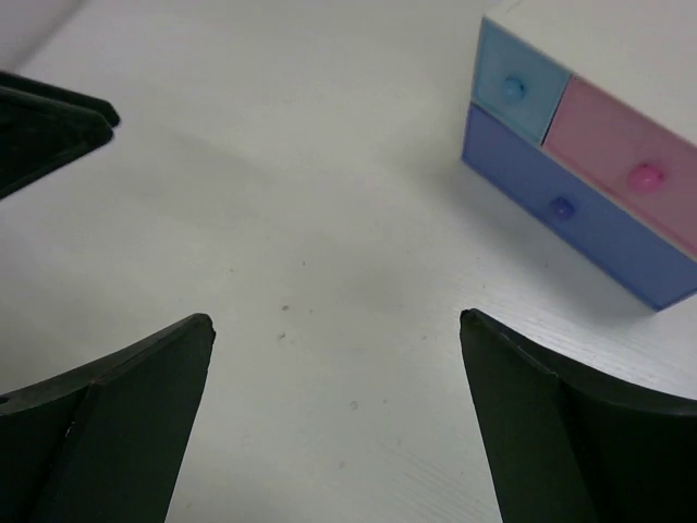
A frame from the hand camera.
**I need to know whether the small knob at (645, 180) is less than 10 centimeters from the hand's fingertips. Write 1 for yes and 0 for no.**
0

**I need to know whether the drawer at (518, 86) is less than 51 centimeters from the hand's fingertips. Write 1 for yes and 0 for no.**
1

